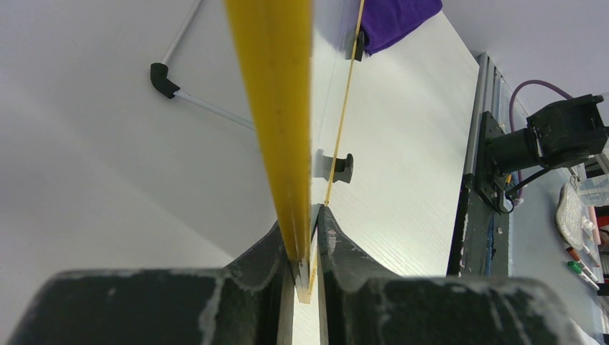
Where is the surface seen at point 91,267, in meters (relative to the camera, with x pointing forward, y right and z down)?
(0.165, -0.117, 0.050)

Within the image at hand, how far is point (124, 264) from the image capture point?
0.570 feet

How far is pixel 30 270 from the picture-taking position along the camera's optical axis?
0.493 feet

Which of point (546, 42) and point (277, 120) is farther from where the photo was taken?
point (546, 42)

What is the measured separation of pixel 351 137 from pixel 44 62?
0.25m

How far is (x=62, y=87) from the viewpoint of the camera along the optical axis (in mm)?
180

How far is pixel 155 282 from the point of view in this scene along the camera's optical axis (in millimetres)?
34

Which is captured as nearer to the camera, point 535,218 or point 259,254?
point 259,254

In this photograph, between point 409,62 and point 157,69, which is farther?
point 409,62

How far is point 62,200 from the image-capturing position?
0.17 metres

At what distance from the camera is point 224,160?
0.752 feet

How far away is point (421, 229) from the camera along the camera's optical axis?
0.35 metres

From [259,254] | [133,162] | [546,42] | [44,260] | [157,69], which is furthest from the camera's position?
[546,42]

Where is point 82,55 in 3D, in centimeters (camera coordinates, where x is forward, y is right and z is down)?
(19.1, -14.1, -7.3)

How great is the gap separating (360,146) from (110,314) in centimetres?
30.8

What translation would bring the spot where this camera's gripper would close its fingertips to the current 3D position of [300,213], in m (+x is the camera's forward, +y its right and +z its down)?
(-0.076, 0.000, -0.009)

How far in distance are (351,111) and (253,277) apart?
28.5 cm

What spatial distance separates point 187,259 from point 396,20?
1.356 ft

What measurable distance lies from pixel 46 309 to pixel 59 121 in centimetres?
18.6

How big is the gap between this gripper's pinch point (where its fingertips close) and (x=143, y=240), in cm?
10.4

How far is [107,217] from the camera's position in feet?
0.57

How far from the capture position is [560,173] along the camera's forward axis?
0.76m

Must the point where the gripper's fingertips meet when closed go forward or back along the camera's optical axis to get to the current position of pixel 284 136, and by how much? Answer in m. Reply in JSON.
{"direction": "back", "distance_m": 0.094}

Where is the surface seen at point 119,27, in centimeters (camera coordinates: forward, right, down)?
(20.9, -12.9, -9.9)

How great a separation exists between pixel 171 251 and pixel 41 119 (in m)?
0.10

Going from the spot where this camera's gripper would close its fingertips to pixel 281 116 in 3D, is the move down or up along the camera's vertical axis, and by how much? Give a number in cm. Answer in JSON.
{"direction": "up", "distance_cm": 2.8}

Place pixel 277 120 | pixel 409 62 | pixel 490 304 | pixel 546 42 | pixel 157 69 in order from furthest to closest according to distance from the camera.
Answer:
1. pixel 546 42
2. pixel 409 62
3. pixel 157 69
4. pixel 277 120
5. pixel 490 304
